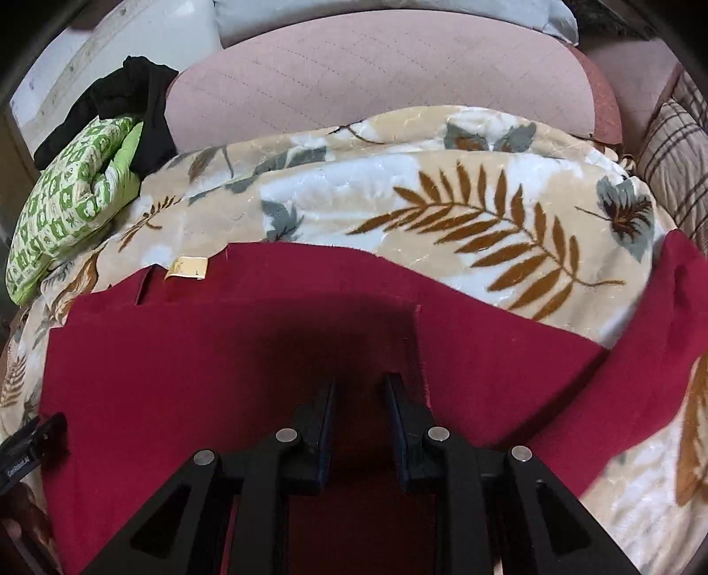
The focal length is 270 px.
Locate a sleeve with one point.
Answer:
(641, 354)

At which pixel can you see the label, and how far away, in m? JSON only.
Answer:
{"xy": [188, 267], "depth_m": 0.187}

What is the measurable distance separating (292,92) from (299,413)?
0.34 metres

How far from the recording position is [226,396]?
0.13 m

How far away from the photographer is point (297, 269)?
0.556ft

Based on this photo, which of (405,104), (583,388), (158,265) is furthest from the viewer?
(405,104)

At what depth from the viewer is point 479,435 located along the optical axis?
4.12 inches

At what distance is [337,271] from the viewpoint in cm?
16.3

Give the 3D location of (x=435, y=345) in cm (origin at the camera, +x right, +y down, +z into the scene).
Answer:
(3.9, 1.6, 13.2)

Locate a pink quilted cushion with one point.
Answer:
(376, 74)

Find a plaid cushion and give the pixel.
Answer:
[677, 146]

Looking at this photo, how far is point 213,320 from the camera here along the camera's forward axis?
5.88 inches

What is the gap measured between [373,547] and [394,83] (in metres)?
0.39

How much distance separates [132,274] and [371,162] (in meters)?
0.25

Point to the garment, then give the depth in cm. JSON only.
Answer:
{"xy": [221, 354], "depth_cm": 13.8}

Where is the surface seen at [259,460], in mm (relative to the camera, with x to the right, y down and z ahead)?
(-27, 41, 65)

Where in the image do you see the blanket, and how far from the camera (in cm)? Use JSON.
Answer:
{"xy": [442, 212], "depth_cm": 19.2}

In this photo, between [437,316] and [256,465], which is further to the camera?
[437,316]

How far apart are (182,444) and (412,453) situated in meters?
0.12

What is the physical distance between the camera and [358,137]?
0.811ft

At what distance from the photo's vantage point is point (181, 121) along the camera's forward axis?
258 millimetres

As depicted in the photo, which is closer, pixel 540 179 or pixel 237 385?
pixel 237 385

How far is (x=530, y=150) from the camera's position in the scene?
0.750 feet
